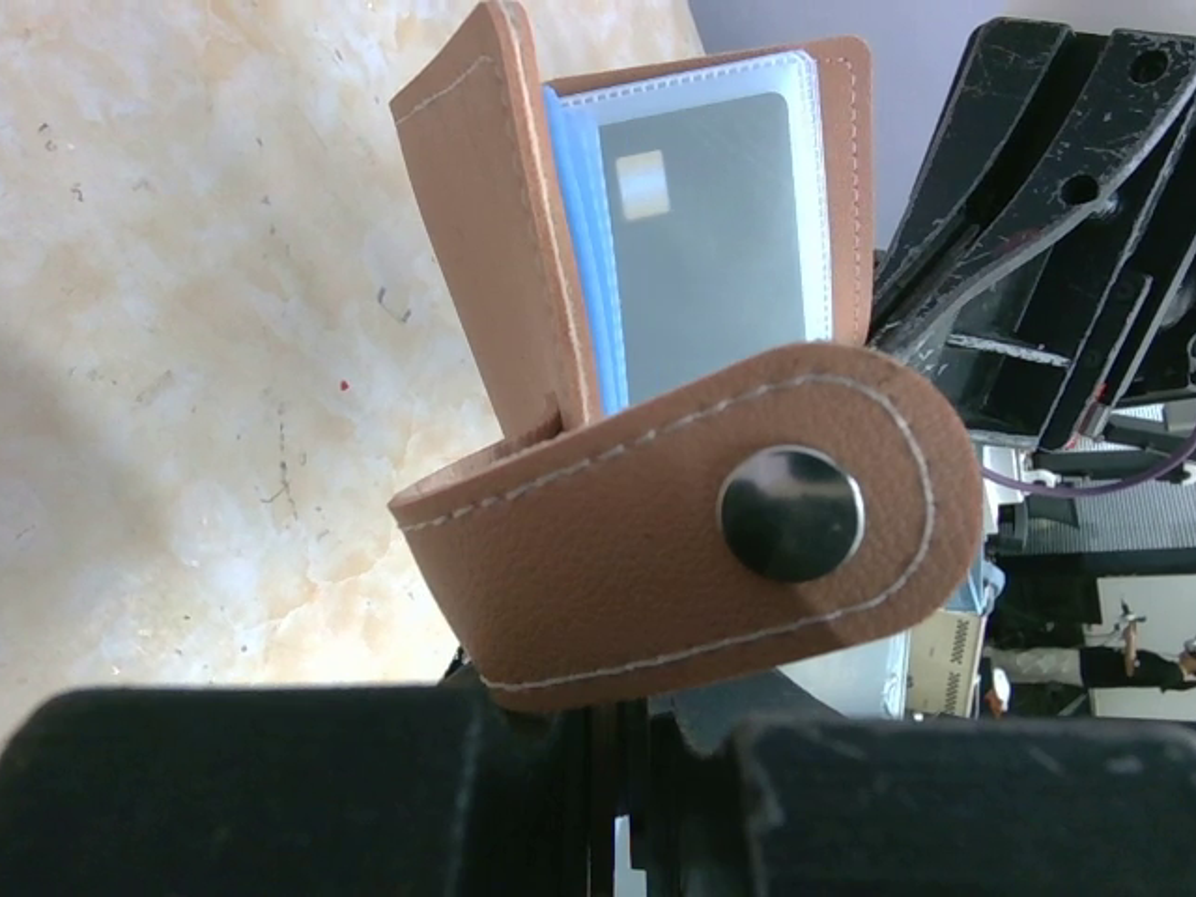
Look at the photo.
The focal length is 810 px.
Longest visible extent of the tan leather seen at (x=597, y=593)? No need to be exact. About 5 centimetres
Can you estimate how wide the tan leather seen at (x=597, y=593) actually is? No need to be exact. About 2 centimetres
